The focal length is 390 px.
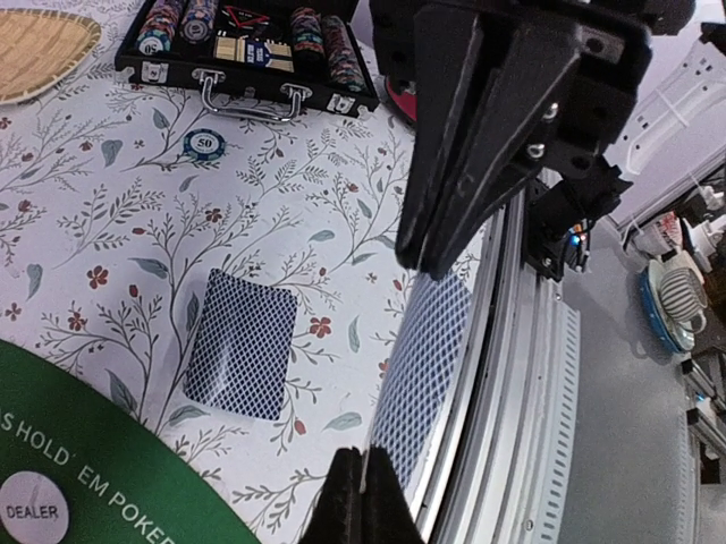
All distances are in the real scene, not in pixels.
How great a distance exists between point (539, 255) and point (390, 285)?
9.15 inches

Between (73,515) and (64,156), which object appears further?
(64,156)

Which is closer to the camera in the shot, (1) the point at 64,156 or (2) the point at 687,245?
(1) the point at 64,156

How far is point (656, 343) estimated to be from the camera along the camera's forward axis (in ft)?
1.765

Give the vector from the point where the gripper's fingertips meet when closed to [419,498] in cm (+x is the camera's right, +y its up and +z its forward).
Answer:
(4.4, -12.1, 15.8)

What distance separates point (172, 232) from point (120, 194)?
0.057 metres

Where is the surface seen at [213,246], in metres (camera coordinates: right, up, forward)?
(-0.111, 0.016, 0.280)

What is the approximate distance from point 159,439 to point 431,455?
198mm

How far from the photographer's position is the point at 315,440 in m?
0.243

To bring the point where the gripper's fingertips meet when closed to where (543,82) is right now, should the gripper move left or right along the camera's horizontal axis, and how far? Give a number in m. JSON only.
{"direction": "right", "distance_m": 0.050}

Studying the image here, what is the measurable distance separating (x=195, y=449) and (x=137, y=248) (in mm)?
147

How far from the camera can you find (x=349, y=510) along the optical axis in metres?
0.065

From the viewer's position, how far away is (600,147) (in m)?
0.128

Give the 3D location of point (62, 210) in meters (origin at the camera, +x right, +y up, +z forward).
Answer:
(-0.226, 0.043, 0.233)

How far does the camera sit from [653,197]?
59.9 centimetres

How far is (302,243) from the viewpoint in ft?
1.042

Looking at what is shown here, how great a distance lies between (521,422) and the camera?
1.070ft

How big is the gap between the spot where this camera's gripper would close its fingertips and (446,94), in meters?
0.102

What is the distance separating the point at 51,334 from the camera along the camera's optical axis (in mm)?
193

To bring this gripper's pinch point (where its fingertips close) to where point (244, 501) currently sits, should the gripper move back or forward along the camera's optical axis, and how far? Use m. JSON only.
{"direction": "forward", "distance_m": 0.108}

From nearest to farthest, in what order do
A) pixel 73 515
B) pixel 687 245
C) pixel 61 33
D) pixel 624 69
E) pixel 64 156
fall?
pixel 624 69, pixel 73 515, pixel 64 156, pixel 61 33, pixel 687 245

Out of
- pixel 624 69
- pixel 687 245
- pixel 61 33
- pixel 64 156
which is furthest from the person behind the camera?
pixel 687 245

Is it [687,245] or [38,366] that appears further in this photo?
[687,245]

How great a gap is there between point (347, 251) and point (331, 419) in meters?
0.145

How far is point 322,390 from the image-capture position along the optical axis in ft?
0.864

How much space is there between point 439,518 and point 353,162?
344mm

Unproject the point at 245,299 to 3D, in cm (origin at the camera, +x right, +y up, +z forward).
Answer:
(-7.8, -2.2, 25.5)
